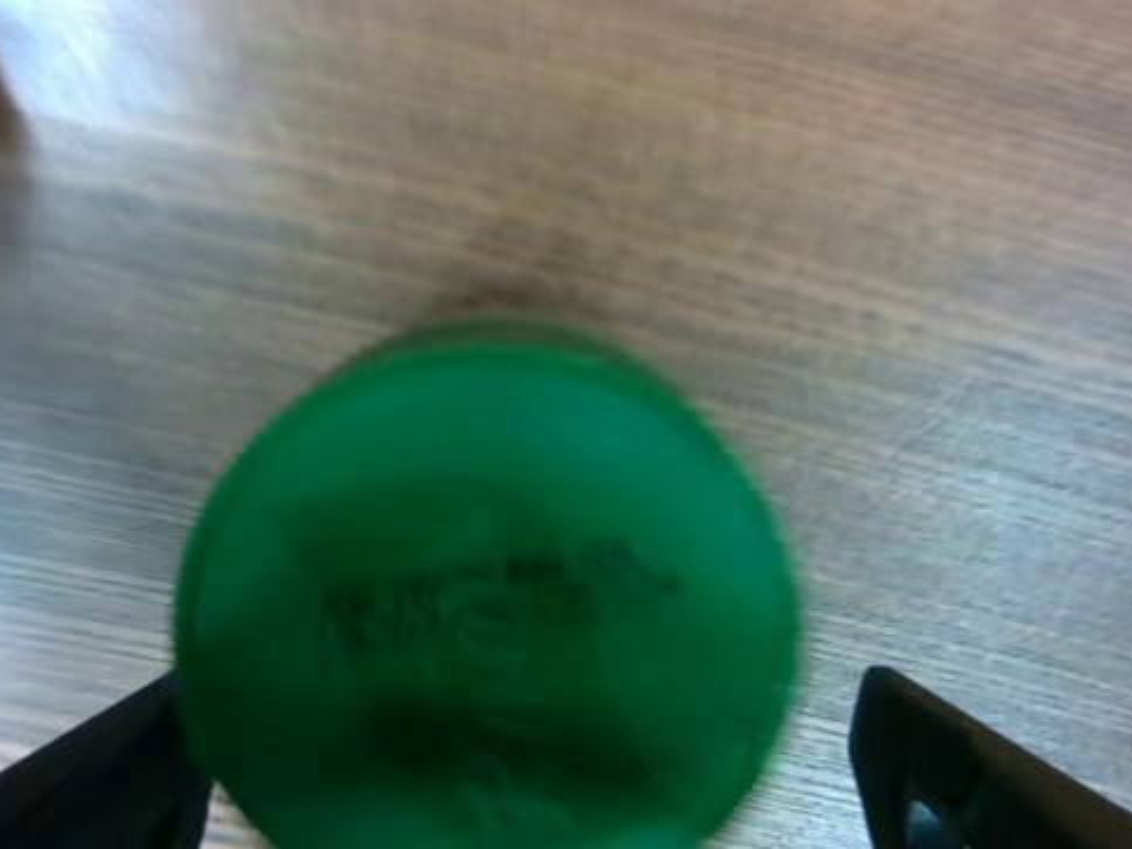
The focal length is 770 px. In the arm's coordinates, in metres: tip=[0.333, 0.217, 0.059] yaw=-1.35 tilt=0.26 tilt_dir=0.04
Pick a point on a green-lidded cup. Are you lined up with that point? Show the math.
Green-lidded cup: pixel (484, 621)
Where the gripper would land: (535, 704)
Offset right in the image: about -0.006 m
Offset up in the image: about 0.019 m
Image right, in the arm's axes = (cos(yaw), sin(yaw)) = (cos(-1.35), sin(-1.35)) = (0.219, -0.976)
Image up, in the arm's axes = (-sin(yaw), cos(yaw)) = (0.976, 0.219)
Move = offset right * image right + offset up * image up = -0.006 * (0.219, -0.976) + 0.019 * (0.976, 0.219) = (0.017, 0.010) m
Goal = tip + move = (0.333, 0.217) + (0.017, 0.010) = (0.350, 0.227) m
Distance to move = sqrt(0.017^2 + 0.010^2) = 0.01972 m
Lined up (within 0.02 m)? 0.01972 < 0.02, so yes
